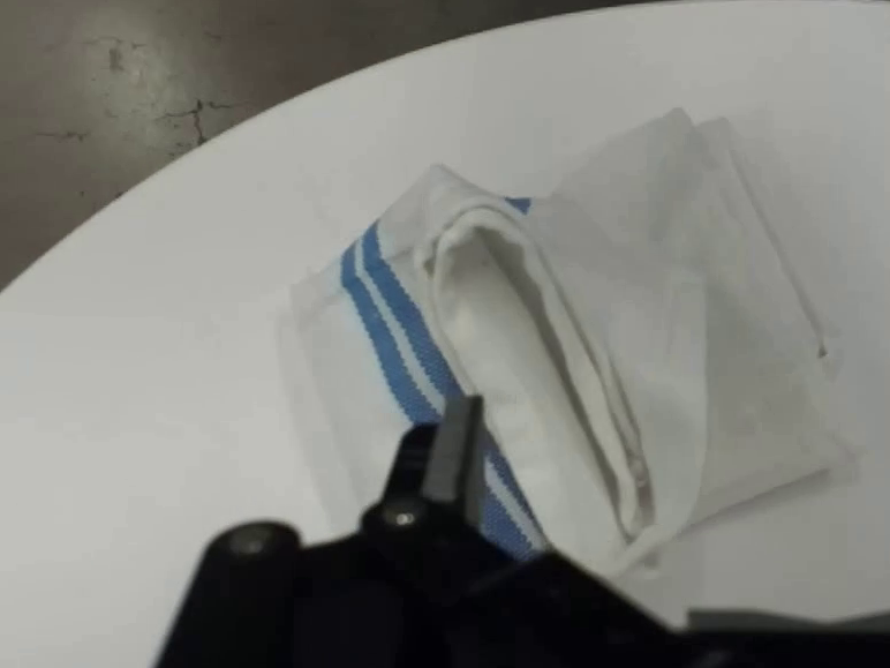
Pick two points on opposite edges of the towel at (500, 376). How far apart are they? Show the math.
Actual size ≈ 19.3 cm
Endpoints: (328, 420), (804, 300)
Apparent size = √((804 - 328)² + (420 - 300)²) = 491 px
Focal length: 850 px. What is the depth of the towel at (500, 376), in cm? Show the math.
Depth = focal length · actual size / apparent size = 850 · 19.3 / 491 = 33.4 cm
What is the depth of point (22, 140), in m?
1.272
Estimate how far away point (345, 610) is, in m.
0.110
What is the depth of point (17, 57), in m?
1.295
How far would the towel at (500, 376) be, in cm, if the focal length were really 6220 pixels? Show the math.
Depth = focal length · actual size / apparent size = 6220 · 19.3 / 491 = 244.5 cm
